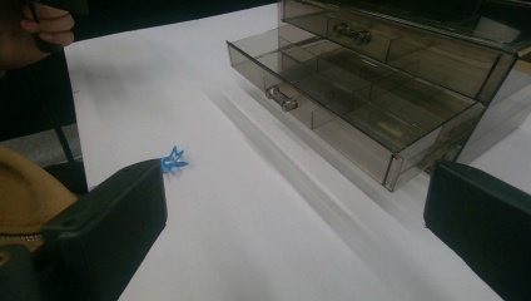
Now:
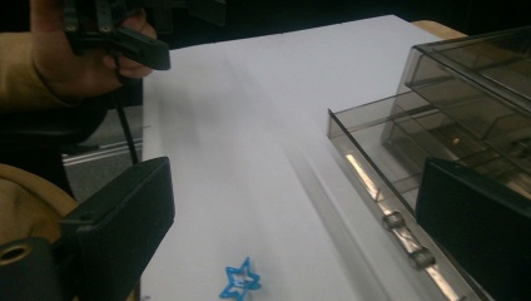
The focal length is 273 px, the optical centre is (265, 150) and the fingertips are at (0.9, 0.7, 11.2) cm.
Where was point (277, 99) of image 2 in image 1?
[195, 60]
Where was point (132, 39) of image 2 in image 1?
out of view
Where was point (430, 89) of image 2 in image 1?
[304, 22]
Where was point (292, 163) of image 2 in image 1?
[209, 96]
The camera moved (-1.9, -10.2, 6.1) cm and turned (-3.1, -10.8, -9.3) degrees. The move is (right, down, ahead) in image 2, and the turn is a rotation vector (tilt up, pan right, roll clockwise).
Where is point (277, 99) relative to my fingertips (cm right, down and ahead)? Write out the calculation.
Same point in image 1: (195, 60)
Lens distortion: small
With the camera's turn undone = (195, 60) rotated by (3.1, 10.8, 9.3) degrees = (263, 40)
Disparity in y = 40 − 99 = -59 px
Pixels from centre = 40 − 150 = -110 px
Depth = (focal length × move down − pixels from centre × move ahead) ÷ disparity = (273 × (-10.2) − (-110) × 6.1) ÷ (-59) = (-2784.6 − (-671)) ÷ (-59) = -2113.6 ÷ (-59) = 35.8 cm
Right of the camera = (x − centre x) × depth ÷ focal length = (277 − 265) × 35.8 ÷ 273 = 1.6 cm
Down from the camera = (y − centre y) × depth ÷ focal length = (99 − 150) × 35.8 ÷ 273 = -6.7 cm
Offset = (right, down, depth) − fingertips = (1.6, -6.7, 35.8) − (0.9, 0.7, 11.2) = (0.7, -7.4, 24.6) cm
Would the fingertips close on that exact spot? no
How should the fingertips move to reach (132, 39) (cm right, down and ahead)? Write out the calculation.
Same point in image 1: out of view, so can't triangulate
Depth ≈ 20.4 cm
Right of the camera = (x − centre x) × depth ÷ focal length = (132 − 265) × 20.4 ÷ 273 = -9.9 cm
Down from the camera = (y − centre y) × depth ÷ focal length = (39 − 150) × 20.4 ÷ 273 = -8.3 cm
Offset = (right, down, depth) − fingertips = (-9.9, -8.3, 20.4) − (0.9, 0.7, 11.2) = (-10.8, -9.0, 9.2) cm
Would the fingertips close on that exact spot? no
